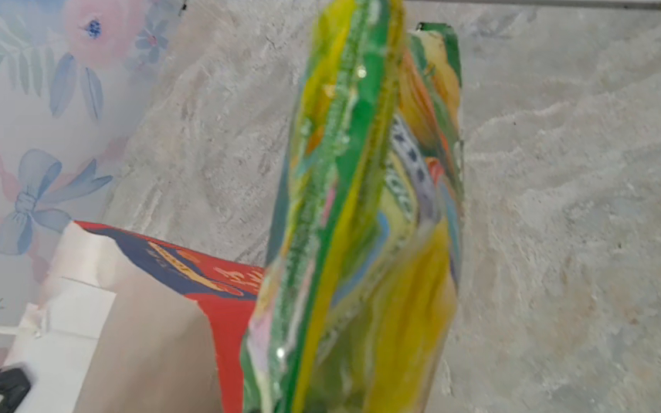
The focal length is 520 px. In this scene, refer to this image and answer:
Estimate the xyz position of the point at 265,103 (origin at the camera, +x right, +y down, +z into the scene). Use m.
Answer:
(-0.084, -0.119, 0.619)

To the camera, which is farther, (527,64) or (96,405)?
(527,64)

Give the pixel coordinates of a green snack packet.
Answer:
(364, 242)

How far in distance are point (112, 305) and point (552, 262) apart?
0.331 meters

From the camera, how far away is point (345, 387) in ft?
0.315

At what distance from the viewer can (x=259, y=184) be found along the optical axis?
1.950ft

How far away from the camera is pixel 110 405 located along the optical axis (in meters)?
0.372

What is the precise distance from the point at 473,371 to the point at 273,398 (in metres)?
0.399

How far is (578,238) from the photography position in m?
0.432

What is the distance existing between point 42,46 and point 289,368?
73.0 centimetres

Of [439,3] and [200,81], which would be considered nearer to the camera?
[439,3]

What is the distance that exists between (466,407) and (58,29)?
0.650m

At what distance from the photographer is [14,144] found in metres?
0.653

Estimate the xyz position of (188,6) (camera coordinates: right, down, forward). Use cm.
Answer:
(-21.8, -28.4, 73.9)

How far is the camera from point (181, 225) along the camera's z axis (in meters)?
0.637

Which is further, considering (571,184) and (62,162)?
(62,162)

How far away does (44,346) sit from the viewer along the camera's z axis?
0.319 m

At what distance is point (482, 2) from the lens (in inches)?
20.60
